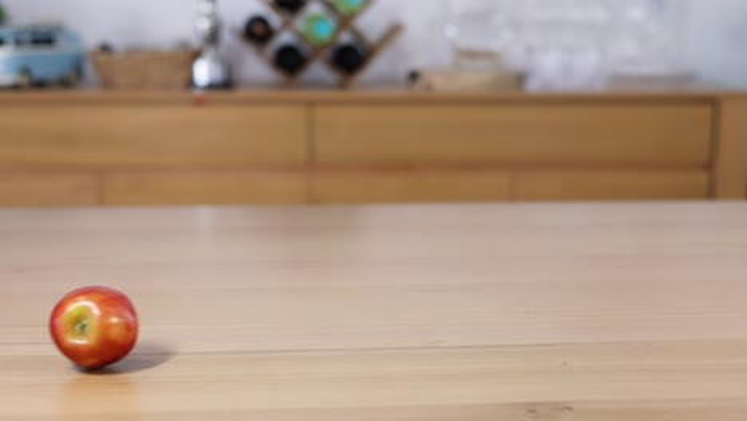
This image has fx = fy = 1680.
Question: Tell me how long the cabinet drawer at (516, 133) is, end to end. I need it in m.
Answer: 0.71

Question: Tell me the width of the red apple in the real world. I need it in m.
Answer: 0.08

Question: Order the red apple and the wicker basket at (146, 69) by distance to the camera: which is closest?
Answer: red apple

